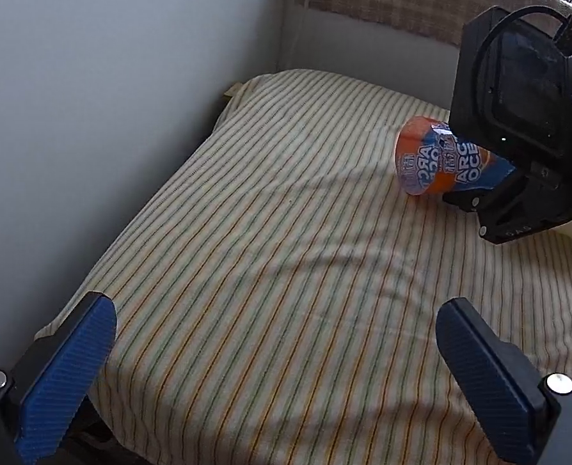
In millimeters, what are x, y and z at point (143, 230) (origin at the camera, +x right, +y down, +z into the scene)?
(-96, 0, 257)

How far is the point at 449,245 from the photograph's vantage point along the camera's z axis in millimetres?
278

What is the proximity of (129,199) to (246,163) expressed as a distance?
0.434 feet

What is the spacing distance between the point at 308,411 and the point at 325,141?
0.833 ft

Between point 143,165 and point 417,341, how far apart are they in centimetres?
29.6

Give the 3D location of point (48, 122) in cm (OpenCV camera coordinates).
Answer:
(-16.7, -7.4, 23.4)

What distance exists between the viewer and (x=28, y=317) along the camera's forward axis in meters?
0.276

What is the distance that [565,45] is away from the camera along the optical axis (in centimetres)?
16.5

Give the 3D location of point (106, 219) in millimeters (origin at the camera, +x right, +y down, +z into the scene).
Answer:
(-166, -9, 340)

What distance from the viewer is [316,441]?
0.570 feet

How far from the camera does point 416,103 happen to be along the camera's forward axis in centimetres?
46.1

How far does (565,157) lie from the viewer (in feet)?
0.536

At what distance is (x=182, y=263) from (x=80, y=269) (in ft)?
0.499

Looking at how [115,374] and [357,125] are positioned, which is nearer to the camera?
[115,374]

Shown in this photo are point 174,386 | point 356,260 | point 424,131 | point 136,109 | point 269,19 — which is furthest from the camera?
point 269,19

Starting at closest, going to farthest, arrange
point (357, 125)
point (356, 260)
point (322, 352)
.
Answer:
point (322, 352) < point (356, 260) < point (357, 125)

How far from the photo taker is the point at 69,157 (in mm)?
267

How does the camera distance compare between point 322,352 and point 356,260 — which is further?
point 356,260

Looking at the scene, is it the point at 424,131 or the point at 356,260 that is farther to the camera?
the point at 424,131

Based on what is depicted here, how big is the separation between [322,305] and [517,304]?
0.484 feet

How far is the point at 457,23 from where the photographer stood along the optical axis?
0.473 meters

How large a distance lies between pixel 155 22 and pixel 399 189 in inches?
10.16

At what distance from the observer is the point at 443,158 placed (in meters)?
0.273
